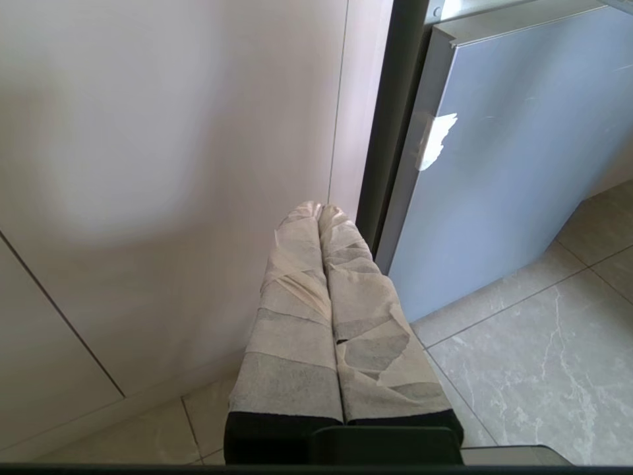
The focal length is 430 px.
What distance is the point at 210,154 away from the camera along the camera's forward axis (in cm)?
50.5

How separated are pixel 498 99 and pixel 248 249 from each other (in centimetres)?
42.1

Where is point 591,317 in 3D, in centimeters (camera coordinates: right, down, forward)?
(72.6, 21.3, 119.0)

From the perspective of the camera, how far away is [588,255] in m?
1.322

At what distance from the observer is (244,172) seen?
22.04 inches

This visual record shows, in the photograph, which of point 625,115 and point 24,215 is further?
point 625,115

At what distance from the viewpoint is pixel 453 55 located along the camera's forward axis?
51.2cm

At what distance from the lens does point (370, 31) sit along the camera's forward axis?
52.4cm

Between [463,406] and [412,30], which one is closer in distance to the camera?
[412,30]

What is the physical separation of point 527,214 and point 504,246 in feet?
0.343

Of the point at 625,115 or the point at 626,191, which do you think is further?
the point at 626,191

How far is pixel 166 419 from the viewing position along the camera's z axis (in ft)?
2.972

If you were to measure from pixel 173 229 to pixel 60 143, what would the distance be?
190 mm

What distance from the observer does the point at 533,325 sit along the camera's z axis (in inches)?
45.77

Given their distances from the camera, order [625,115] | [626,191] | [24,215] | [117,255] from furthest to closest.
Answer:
[626,191], [625,115], [117,255], [24,215]

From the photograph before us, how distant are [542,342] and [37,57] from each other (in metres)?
1.209

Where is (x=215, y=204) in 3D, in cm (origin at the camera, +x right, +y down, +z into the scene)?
(-13.7, -4.4, 56.8)

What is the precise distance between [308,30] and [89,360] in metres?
0.572

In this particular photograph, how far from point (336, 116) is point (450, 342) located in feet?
2.461

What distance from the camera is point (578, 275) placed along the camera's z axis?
4.174ft

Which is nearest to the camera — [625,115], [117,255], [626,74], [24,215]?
[24,215]

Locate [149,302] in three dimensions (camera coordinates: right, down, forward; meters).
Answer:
(-0.254, 0.099, 0.627)

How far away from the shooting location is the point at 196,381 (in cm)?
91.5
